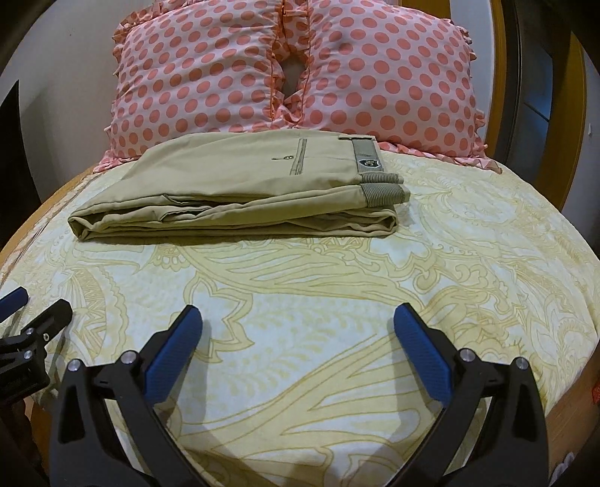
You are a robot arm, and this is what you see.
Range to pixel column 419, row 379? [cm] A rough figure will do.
8cm
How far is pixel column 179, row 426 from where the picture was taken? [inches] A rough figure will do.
3in
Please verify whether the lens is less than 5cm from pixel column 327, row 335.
Nope
